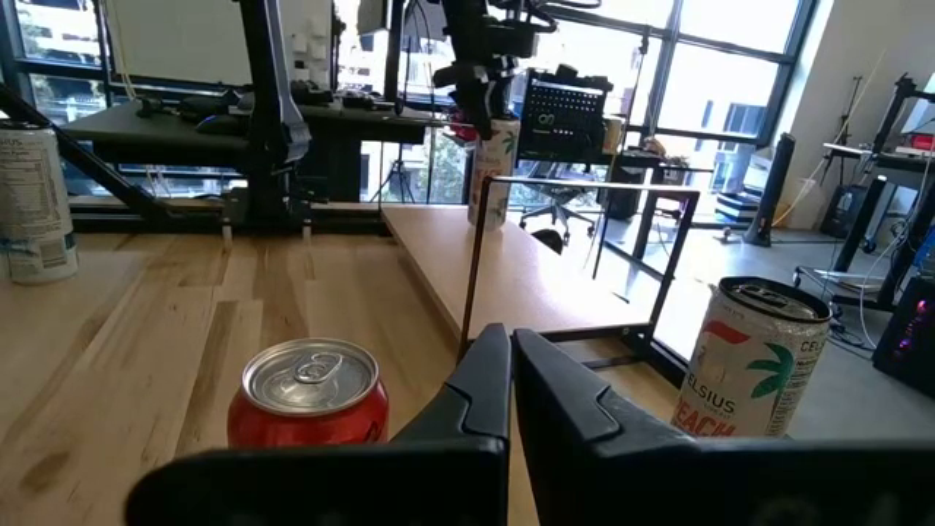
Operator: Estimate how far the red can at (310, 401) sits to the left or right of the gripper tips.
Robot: left: 7.4 cm
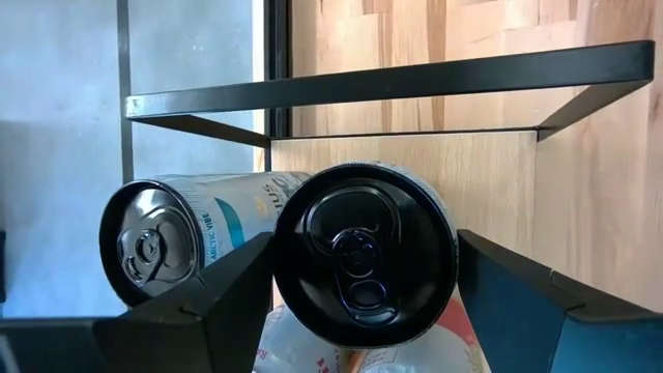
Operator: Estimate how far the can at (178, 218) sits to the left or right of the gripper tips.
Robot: left: 6.7 cm
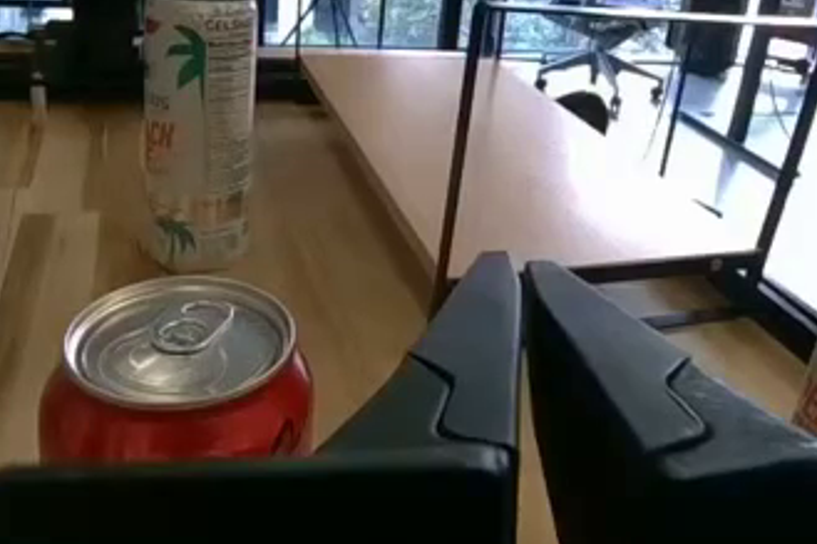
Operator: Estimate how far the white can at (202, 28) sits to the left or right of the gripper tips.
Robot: left: 14.1 cm
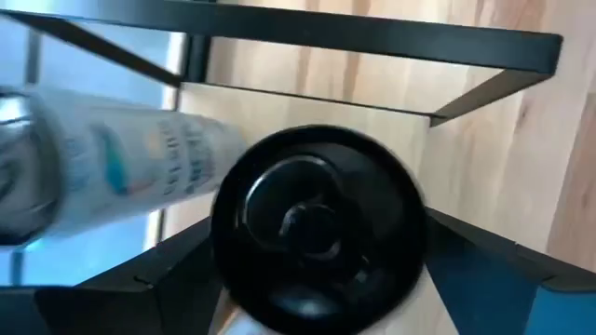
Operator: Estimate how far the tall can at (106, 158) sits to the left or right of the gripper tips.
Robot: left: 7.6 cm
